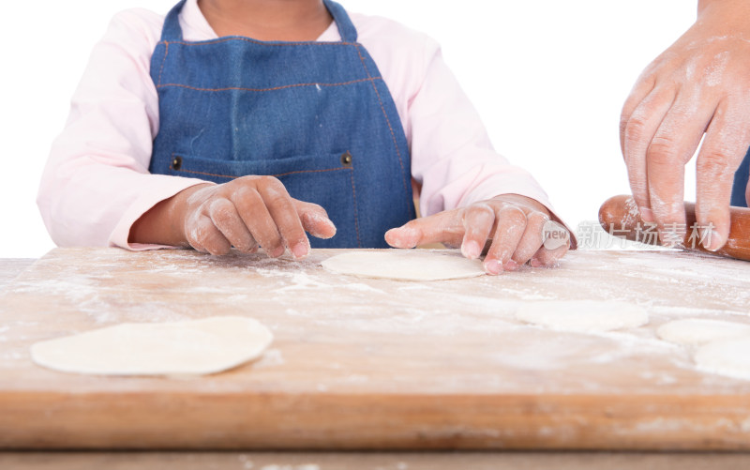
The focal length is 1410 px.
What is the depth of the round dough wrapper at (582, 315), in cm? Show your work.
Edges: (516, 315), (649, 316)
Physical span ≈ 6.3 cm
Span in the image = √((649 - 516)² + (316 - 315)²) = 133 px
Depth = focal length × physical span / span in the image = 1410 × 6.3 / 133 = 66.8 cm
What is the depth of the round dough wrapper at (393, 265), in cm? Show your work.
Edges: (321, 265), (483, 266)
Physical span ≈ 8.9 cm
Span in the image = √((483 - 321)² + (266 - 265)²) = 162 px
Depth = focal length × physical span / span in the image = 1410 × 8.9 / 162 = 77.5 cm
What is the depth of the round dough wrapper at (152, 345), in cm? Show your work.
Edges: (30, 357), (274, 337)
Physical span ≈ 10.6 cm
Span in the image = √((274 - 30)² + (357 - 337)²) = 245 px
Depth = focal length × physical span / span in the image = 1410 × 10.6 / 245 = 61.0 cm
